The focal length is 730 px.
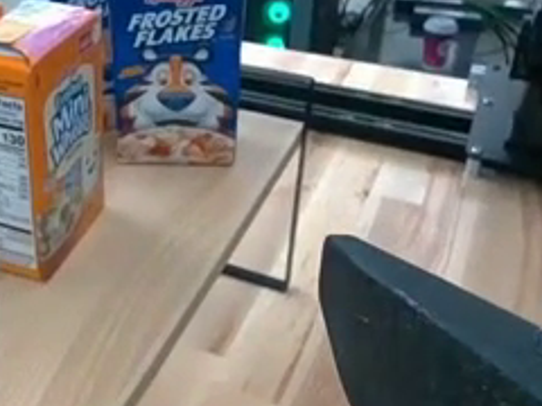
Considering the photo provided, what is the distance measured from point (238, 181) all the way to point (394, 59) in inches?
89.84

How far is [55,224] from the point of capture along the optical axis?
0.346 meters

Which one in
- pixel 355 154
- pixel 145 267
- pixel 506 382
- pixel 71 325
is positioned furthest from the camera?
pixel 355 154

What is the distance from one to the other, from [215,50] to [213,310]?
0.227 meters

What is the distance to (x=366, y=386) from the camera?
0.099 metres

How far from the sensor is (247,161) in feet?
1.515

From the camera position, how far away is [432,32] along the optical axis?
2507 mm

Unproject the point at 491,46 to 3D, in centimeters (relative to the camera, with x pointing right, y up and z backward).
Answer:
(72.2, 53.6, -265.6)

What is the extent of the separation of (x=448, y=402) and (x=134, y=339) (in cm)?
26.5

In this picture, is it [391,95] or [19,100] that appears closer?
[19,100]

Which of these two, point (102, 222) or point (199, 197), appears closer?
point (102, 222)

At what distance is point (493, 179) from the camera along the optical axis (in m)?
0.745

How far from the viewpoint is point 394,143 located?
0.779 meters

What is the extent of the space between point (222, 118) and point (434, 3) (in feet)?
7.920

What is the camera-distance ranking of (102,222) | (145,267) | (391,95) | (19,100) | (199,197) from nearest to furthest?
(19,100) → (145,267) → (102,222) → (199,197) → (391,95)

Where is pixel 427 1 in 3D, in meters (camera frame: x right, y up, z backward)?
(0.535, 0.713, -2.701)

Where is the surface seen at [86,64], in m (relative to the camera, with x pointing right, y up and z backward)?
(-0.087, 0.066, -0.339)

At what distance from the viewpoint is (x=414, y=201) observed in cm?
70.3

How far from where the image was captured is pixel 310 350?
541 mm

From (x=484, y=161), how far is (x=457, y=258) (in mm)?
133

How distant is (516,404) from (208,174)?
0.381m

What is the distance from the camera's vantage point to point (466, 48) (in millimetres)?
2486
